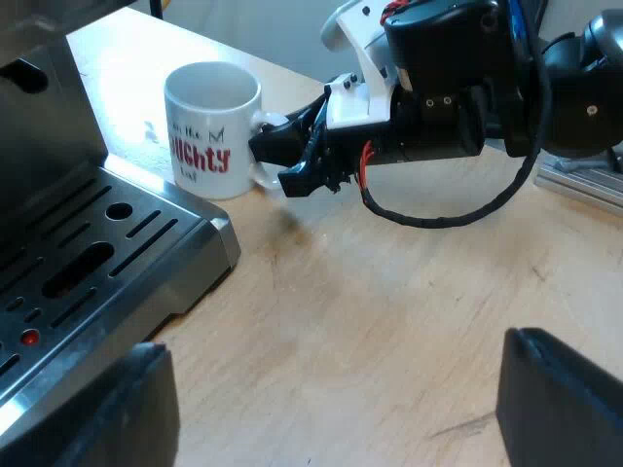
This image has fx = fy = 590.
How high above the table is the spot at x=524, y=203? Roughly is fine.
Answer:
0 mm.
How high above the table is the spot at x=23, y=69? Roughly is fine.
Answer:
185 mm.
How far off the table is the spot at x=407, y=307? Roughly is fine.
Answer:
0 mm.
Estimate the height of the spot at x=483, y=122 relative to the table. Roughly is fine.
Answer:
150 mm.
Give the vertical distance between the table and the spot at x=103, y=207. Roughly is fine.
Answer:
58 mm.
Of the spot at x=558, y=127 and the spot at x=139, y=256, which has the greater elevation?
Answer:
The spot at x=558, y=127.
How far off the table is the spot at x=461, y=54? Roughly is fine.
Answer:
200 mm.
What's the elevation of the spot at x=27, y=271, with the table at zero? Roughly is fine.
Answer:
56 mm.
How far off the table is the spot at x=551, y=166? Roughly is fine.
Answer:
16 mm.
